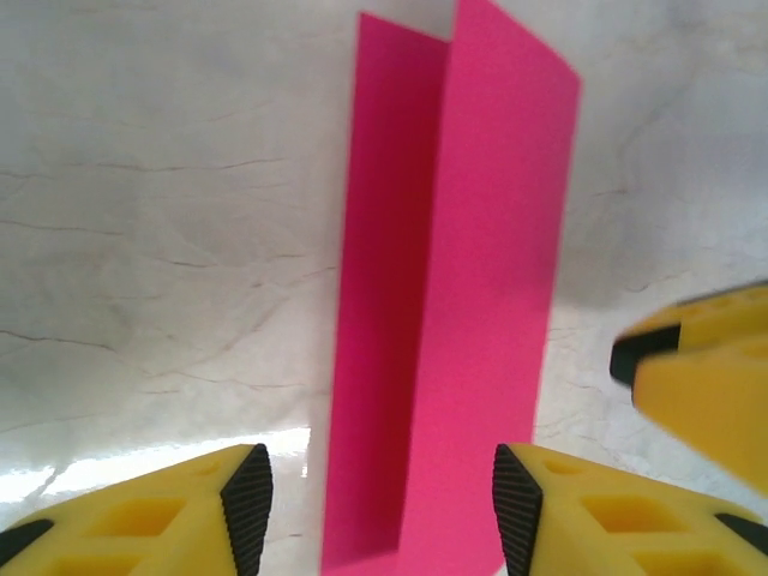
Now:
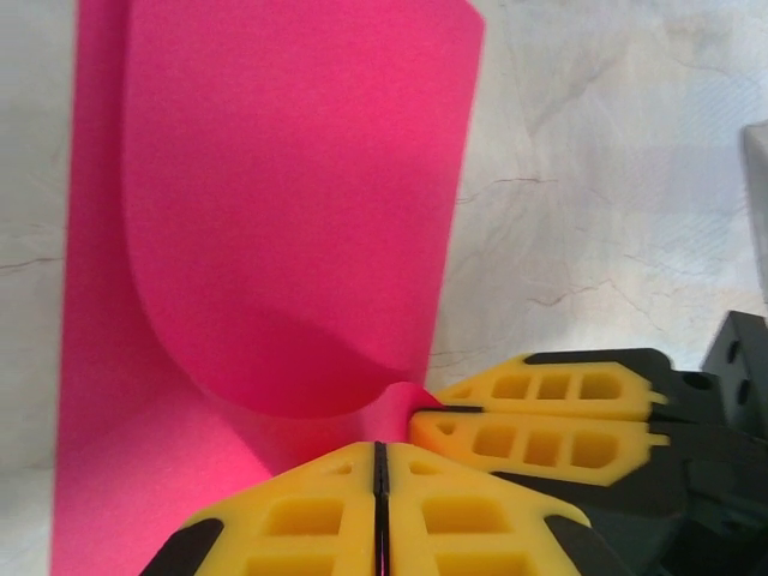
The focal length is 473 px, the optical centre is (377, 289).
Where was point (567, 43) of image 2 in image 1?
[645, 80]
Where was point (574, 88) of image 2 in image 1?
[652, 114]
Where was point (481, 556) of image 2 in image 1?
on the gripper
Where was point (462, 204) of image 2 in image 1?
[567, 215]
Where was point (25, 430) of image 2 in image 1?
[319, 371]
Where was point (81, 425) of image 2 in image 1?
[344, 370]
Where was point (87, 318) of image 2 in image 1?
[349, 303]
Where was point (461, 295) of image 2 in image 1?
[568, 285]
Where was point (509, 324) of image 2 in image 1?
[605, 308]
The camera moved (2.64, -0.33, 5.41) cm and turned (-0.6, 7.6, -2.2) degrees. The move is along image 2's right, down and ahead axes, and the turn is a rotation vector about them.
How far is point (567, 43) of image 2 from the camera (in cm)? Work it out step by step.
Same point in image 1: (645, 80)
Lens distortion: small
With the camera's turn undone = (645, 80) rotated by (0.6, -7.6, 2.2) degrees = (576, 96)
Parallax in y = 96 - 43 = 53 px
Pixels from centre = 96 - 289 = -193 px
Depth = (focal length * move down - pixels from centre * move ahead) / parallax = (473 * (-0.33) - (-193) * 5.41) / 53 = (-156.09 - (-1044.13)) / 53 = 888.04 / 53 = 16.8 cm
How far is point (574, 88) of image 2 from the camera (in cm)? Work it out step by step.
Same point in image 1: (652, 114)
Lens distortion: small
With the camera's turn undone = (652, 114) rotated by (0.6, -7.6, 2.2) degrees = (580, 129)
Parallax in y = 129 - 88 = 41 px
Pixels from centre = 129 - 289 = -160 px
Depth = (focal length * move down - pixels from centre * move ahead) / parallax = (473 * (-0.33) - (-160) * 5.41) / 41 = (-156.09 - (-865.6)) / 41 = 709.51 / 41 = 17.3 cm
